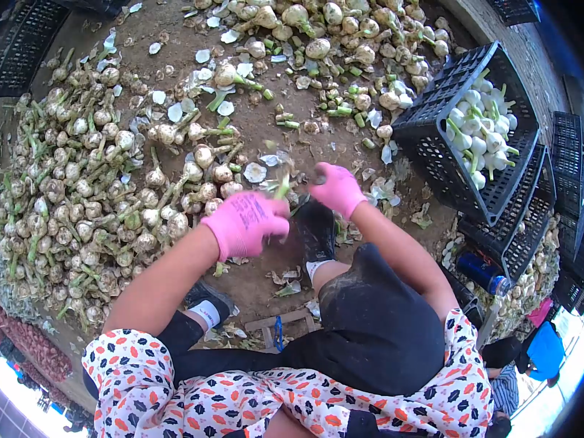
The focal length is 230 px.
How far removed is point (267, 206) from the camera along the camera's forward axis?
1.012 feet

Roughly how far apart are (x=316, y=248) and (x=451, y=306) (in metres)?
0.326

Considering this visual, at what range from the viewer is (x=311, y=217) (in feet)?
1.723

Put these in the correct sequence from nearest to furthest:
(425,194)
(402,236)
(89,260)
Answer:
(402,236) < (89,260) < (425,194)

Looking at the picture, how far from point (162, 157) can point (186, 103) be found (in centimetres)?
15.0

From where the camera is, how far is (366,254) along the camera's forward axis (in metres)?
0.301

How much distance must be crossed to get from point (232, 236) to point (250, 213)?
0.039 m

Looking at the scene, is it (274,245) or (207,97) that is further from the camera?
(274,245)

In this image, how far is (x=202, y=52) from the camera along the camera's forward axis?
1.316 ft

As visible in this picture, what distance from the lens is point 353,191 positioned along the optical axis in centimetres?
40.0

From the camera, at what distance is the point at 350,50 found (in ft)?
1.429

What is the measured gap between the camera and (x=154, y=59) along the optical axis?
0.388 metres

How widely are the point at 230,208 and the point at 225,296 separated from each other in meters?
0.432

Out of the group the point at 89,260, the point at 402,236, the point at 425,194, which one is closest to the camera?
the point at 402,236

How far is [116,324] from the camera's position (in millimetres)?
243

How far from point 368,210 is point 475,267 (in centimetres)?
68.9

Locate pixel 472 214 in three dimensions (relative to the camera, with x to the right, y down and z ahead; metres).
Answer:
(0.489, -0.018, 0.457)

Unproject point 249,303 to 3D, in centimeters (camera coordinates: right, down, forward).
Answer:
(-12.9, 26.4, 65.6)

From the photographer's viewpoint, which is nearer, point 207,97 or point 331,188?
point 331,188

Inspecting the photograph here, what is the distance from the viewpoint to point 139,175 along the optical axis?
500mm

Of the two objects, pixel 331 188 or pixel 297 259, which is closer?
pixel 331 188

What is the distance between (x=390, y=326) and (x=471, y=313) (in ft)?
1.938

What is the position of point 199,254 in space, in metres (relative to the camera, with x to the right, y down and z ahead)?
(-0.122, 0.047, 0.278)
